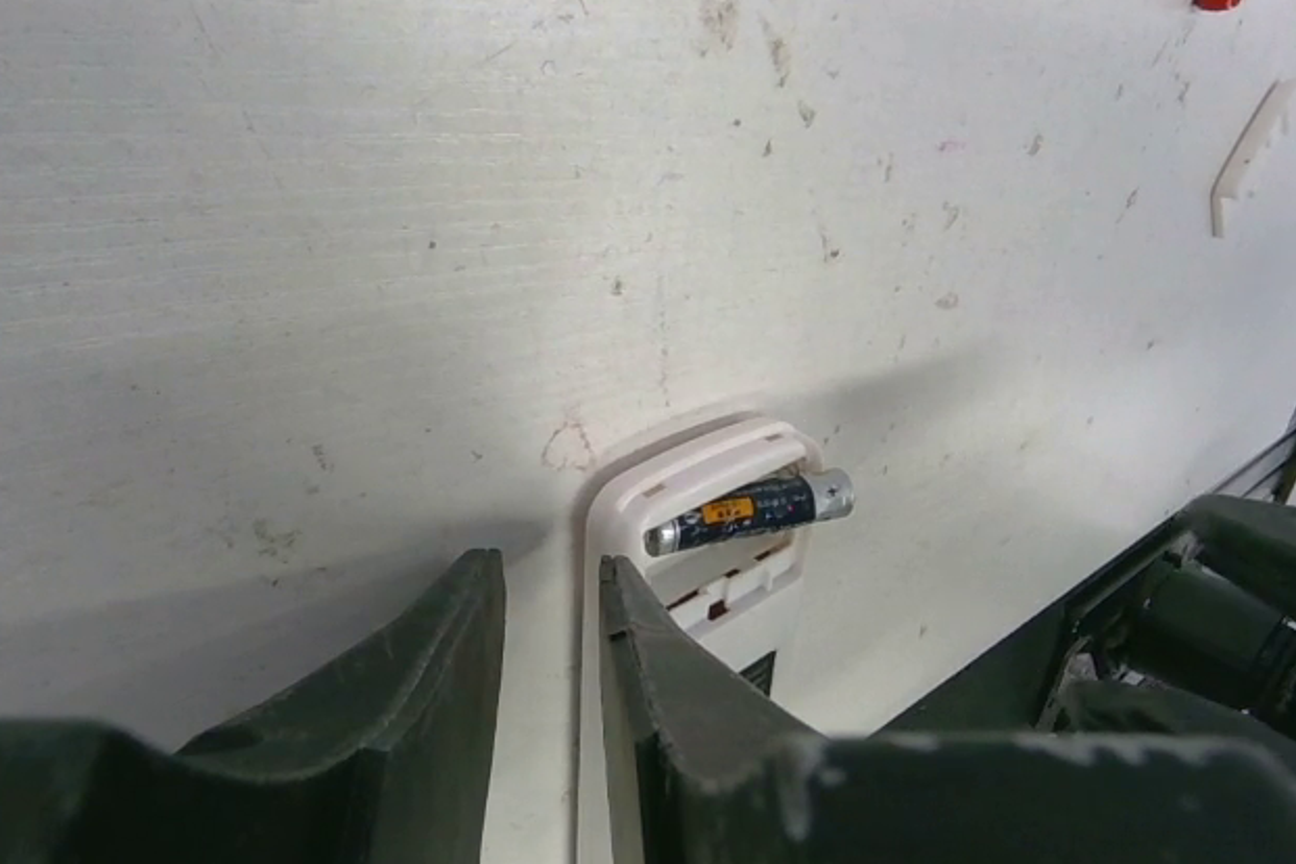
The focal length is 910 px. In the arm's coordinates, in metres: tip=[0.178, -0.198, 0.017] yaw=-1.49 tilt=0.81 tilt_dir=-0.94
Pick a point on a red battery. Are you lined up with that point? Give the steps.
Red battery: at (1221, 1)
Spot straight below the gripper: (511, 541)
Gap right in the image ≈ 0.240 m
Gap up in the image ≈ 0.082 m
Image right, in the arm's axes = (cos(yaw), sin(yaw)) = (cos(-1.49), sin(-1.49)) = (0.081, -0.997)
Image up, in the arm's axes = (-sin(yaw), cos(yaw)) = (0.997, 0.081)
Move = gap right × image right + gap up × image up = 0.240 × (0.081, -0.997) + 0.082 × (0.997, 0.081) = (0.101, -0.233) m
New position = tip + move = (0.178, -0.198) + (0.101, -0.233) = (0.279, -0.431) m
Length of the move = √(0.101² + (-0.233)²) = 0.254 m
Lined up (within 0.02 m)? 0.254 ≥ 0.02, so no
